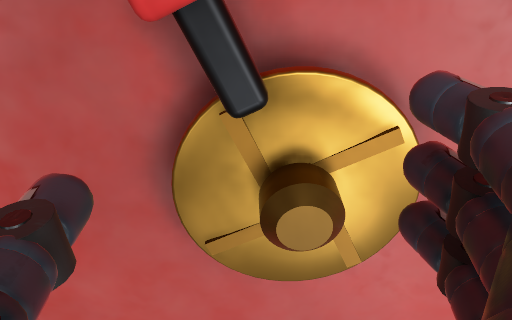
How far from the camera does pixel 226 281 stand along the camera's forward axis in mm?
378

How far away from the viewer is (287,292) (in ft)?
1.271

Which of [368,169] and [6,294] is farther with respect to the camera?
[368,169]

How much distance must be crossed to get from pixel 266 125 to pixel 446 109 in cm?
16.7

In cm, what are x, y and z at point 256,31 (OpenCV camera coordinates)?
(0.0, -8.3, 26.8)

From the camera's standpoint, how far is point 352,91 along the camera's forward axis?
0.262 metres

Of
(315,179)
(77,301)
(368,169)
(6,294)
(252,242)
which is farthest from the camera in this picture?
(77,301)

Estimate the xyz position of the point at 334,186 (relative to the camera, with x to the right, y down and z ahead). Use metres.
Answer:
(0.051, 0.017, 0.274)

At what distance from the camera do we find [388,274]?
1.245 feet

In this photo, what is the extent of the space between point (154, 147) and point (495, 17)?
246 mm

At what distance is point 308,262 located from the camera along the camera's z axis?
33.0 cm

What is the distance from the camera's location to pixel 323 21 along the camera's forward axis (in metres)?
0.266

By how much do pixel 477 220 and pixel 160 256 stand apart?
302mm

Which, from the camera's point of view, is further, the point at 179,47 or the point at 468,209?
the point at 179,47

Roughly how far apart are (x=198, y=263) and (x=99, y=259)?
3.35 inches

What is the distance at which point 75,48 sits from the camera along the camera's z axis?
10.65 inches

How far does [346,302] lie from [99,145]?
0.865ft

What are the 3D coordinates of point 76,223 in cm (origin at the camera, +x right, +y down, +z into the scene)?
(-5.3, 1.9, 12.3)

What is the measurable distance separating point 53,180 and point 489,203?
0.397 feet

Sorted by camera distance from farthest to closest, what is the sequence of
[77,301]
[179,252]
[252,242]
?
1. [77,301]
2. [179,252]
3. [252,242]

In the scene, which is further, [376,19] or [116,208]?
[116,208]

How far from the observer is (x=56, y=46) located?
27.0cm

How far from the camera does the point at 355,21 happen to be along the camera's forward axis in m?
0.267
